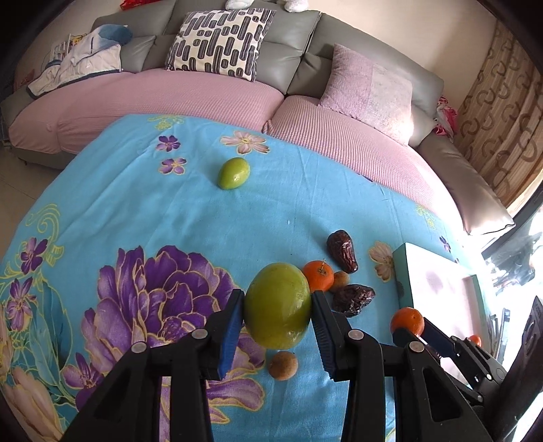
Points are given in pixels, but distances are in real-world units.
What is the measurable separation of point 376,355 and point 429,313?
282mm

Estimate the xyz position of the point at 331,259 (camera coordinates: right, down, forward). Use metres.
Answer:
(0.069, 0.025, 0.251)

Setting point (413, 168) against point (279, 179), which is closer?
point (279, 179)

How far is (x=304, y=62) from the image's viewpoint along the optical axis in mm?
679

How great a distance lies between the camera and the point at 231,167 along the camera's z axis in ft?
0.84

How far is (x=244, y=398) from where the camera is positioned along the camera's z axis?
13.9cm

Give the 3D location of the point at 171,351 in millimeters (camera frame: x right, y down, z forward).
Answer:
(-42, 45, 68)

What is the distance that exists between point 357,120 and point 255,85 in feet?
1.31

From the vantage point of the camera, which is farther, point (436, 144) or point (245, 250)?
point (436, 144)

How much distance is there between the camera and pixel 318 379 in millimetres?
164

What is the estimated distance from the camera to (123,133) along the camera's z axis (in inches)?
10.45

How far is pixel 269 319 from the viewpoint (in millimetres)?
99

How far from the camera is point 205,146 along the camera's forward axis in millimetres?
301

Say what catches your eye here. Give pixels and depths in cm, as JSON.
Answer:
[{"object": "blue floral cloth", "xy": [136, 204], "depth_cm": 20.7}, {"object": "large green fruit", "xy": [278, 306], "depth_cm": 10.1}, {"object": "small brown fruit", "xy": [283, 364], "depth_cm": 14.9}]

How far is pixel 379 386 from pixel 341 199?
1.020ft

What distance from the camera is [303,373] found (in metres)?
0.16

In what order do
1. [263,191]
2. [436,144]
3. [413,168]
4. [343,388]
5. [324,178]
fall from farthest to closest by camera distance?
[436,144] → [413,168] → [324,178] → [263,191] → [343,388]

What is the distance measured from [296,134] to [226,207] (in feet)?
1.02
